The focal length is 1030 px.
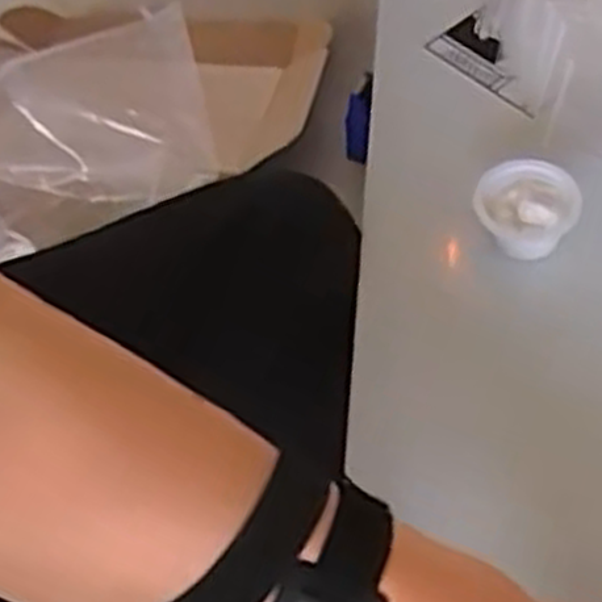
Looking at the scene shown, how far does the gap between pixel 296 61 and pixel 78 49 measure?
0.26 m

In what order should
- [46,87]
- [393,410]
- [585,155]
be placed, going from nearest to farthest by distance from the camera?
[393,410], [585,155], [46,87]

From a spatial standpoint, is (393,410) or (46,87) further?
(46,87)

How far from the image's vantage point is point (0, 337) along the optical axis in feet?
1.06

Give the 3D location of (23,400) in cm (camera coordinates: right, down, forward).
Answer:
(-7.9, 2.7, 32.3)

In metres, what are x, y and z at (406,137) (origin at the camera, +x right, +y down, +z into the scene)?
(0.061, -0.094, 0.587)

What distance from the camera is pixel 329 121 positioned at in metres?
1.19

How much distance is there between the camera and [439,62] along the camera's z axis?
624mm

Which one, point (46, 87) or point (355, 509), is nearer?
point (355, 509)

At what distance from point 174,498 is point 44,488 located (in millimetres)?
37

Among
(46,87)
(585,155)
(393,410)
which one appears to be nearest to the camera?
(393,410)

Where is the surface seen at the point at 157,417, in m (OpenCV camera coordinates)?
(-0.043, 0.035, 0.341)

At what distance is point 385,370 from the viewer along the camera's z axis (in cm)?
50.7

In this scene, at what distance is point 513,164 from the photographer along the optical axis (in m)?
0.53

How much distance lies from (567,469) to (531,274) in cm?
10.4

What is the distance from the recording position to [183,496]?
1.095 feet

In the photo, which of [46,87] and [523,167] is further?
[46,87]

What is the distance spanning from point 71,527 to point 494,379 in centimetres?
23.8

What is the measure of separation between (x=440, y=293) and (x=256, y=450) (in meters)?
0.20

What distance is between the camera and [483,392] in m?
0.50

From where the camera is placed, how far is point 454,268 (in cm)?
52.8

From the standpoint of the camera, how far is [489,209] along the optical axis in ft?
1.69
